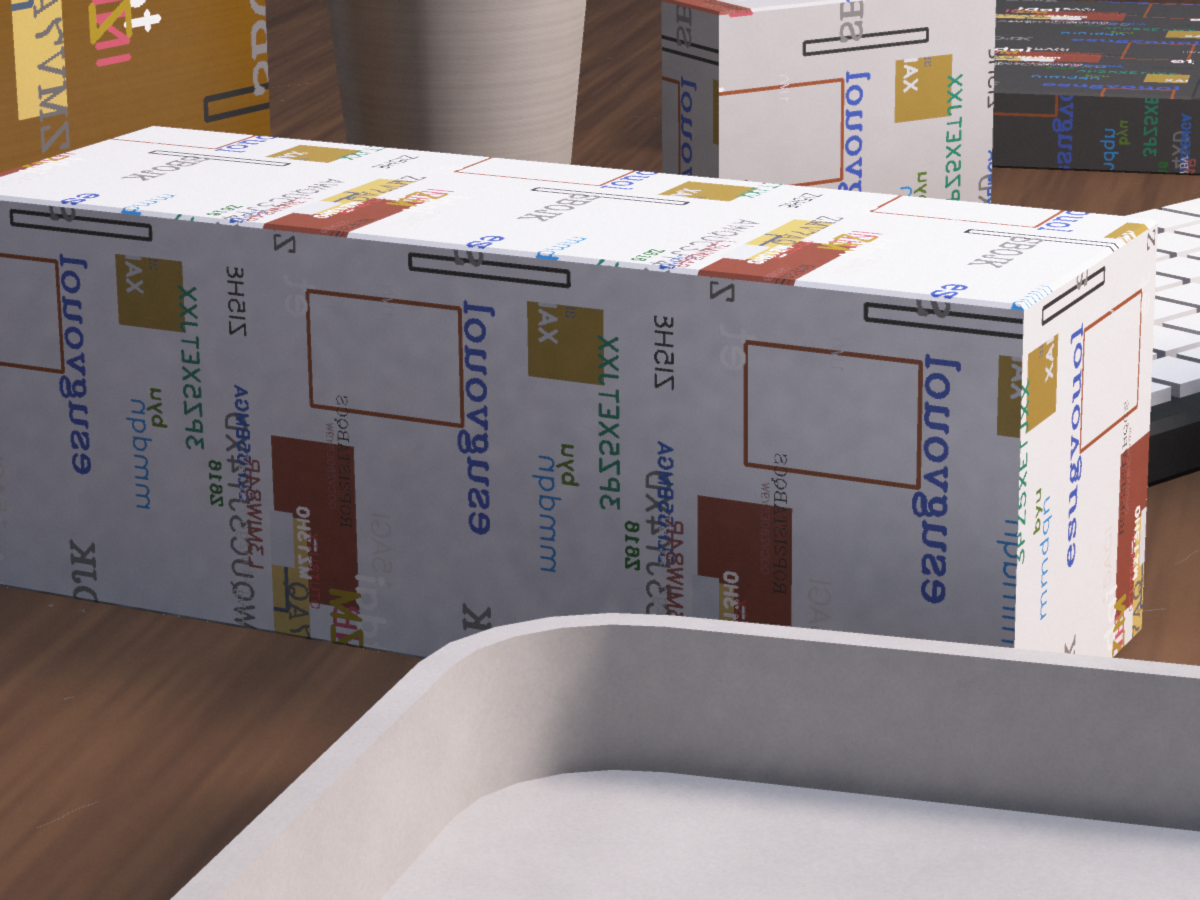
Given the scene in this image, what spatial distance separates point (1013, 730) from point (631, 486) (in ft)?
0.277

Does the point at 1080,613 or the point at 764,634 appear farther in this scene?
the point at 1080,613

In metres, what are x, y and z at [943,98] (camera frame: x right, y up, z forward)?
(0.091, 0.093, 0.852)

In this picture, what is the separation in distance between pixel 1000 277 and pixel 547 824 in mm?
115

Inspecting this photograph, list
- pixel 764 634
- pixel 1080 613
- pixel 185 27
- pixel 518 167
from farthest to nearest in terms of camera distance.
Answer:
pixel 185 27 > pixel 518 167 > pixel 1080 613 > pixel 764 634

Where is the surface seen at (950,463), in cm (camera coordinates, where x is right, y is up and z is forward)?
(5.6, -0.2, 51.3)

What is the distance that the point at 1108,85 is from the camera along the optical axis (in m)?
0.972

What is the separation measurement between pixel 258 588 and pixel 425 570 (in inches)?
1.42

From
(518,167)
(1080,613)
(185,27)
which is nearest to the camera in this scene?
(1080,613)

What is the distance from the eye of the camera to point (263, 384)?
0.570 m

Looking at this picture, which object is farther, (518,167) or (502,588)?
(518,167)

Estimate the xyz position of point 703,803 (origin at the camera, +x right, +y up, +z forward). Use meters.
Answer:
(0.016, -0.055, 0.499)

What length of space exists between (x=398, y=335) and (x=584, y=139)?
0.476 meters

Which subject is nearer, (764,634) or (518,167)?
(764,634)

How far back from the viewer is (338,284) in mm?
557

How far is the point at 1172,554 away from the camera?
62.2 centimetres

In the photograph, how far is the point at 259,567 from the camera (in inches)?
22.87

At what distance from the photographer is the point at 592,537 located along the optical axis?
54.7 cm

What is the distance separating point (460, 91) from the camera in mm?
769

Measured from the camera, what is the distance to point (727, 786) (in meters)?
0.506

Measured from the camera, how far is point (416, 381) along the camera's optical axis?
55.5cm

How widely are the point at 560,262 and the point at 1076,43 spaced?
543 millimetres
